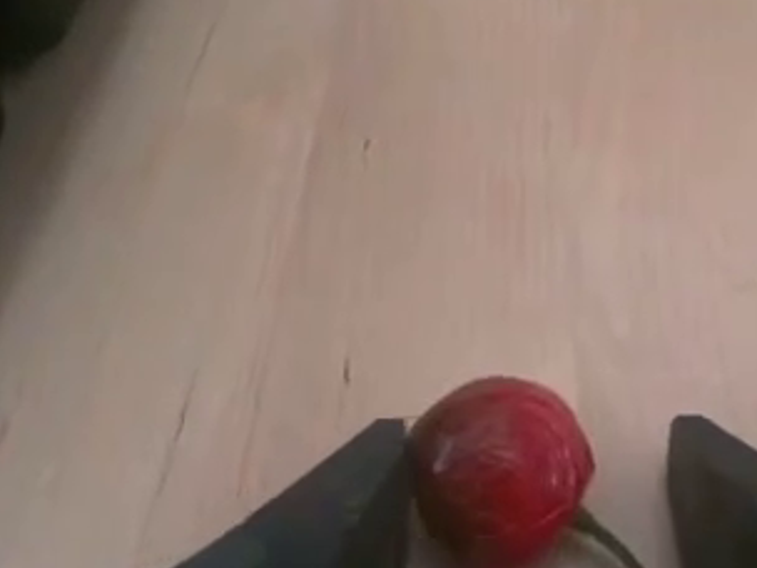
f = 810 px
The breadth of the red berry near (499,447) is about 2.0 cm.
